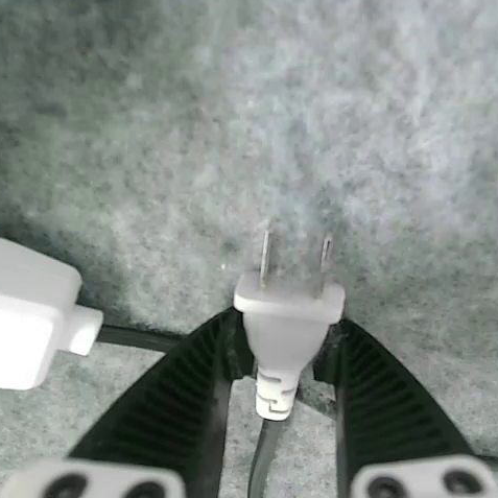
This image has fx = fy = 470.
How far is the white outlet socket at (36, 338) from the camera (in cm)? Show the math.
Physical span ≈ 3.2 cm
Endpoints: (36, 252), (36, 386)
Span in the image = 386 - 252 = 134 px
Depth = focal length * physical span / span in the image = 470 * 3.2 / 134 = 11.2 cm
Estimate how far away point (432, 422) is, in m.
0.090
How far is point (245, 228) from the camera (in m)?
0.114
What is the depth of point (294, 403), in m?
0.143
